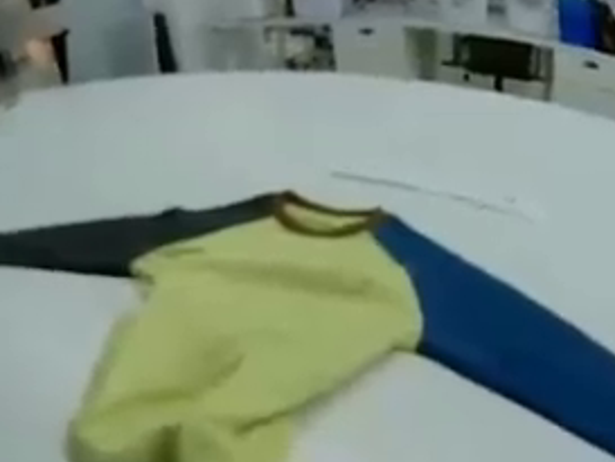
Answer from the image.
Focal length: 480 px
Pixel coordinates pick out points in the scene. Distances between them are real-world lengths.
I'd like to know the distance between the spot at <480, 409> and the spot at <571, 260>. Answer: 25.9 centimeters
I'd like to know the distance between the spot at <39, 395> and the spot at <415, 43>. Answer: 268.1 centimeters
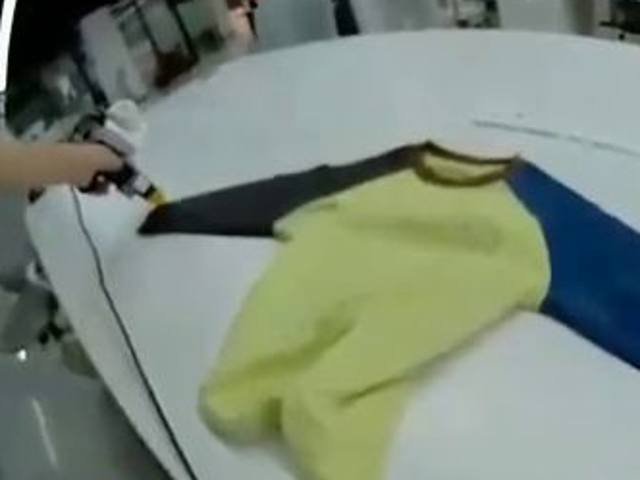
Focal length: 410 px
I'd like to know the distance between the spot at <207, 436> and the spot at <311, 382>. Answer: 12.2 centimeters
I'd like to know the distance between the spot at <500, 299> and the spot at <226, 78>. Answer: 150.1 centimeters
